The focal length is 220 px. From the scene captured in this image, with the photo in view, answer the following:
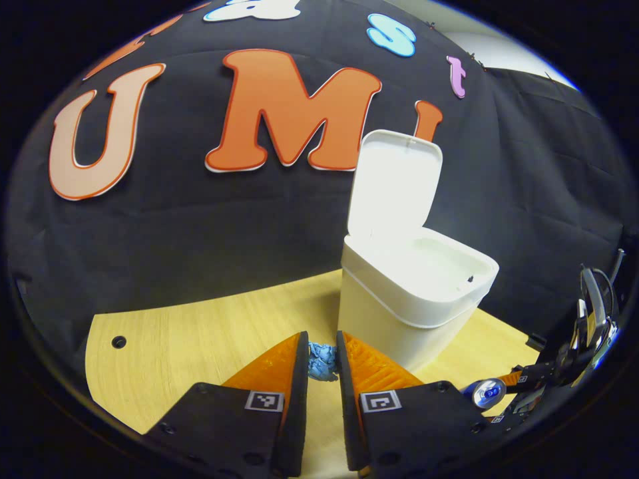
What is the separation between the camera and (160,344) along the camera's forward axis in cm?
35.3

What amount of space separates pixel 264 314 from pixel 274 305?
46 mm

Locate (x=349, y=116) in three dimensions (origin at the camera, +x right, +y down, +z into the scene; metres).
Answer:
(0.069, -0.331, 0.421)

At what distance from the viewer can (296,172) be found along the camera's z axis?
0.46 metres

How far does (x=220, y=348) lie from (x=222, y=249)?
270 millimetres

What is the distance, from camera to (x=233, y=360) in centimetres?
36.9

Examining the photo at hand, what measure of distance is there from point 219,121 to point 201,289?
46.2cm

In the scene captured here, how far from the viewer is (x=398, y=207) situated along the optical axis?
0.36 meters

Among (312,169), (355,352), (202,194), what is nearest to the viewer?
(355,352)

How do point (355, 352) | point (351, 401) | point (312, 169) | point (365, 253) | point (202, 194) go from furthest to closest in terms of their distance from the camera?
point (312, 169) > point (202, 194) > point (365, 253) > point (355, 352) > point (351, 401)

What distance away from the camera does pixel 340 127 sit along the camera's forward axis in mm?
430

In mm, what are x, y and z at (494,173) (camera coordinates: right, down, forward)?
(687, -303, 590)

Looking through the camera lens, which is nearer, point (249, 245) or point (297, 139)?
point (297, 139)

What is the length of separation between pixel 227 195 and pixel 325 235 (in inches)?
11.94

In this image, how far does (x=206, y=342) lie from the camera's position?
0.40m

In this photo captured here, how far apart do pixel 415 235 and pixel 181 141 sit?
490mm

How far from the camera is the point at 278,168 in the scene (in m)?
0.43

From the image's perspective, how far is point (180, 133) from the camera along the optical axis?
28.7 cm

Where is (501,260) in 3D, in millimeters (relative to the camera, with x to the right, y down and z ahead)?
(716, 88, 607)

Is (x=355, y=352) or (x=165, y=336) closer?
(x=355, y=352)

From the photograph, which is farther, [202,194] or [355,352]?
[202,194]

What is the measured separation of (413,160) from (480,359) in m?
0.55

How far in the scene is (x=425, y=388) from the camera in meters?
0.06
